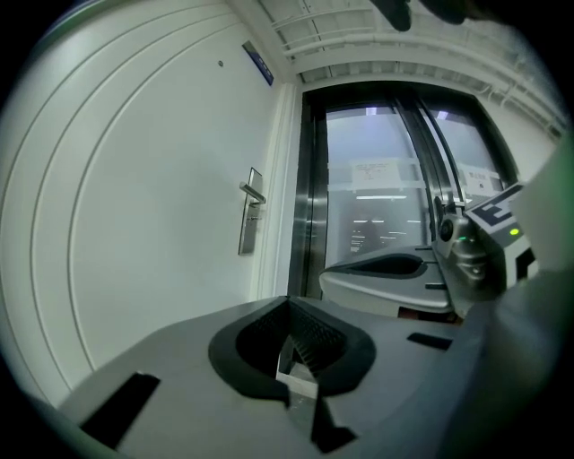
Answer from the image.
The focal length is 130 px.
Query: Would you say the handle at 253,192 or the spot at pixel 356,127 is farther from the camera?
Result: The spot at pixel 356,127
Query: Is the spot at pixel 368,265 in excess of 17 cm from the lens?
Result: No
Query: How much deeper does the spot at pixel 391,235 sit in the image than the spot at pixel 250,167? (Unit: cm)
Result: About 19 cm
Query: Find the depth of the spot at pixel 192,301. (Unit: cm)
Result: About 28 cm
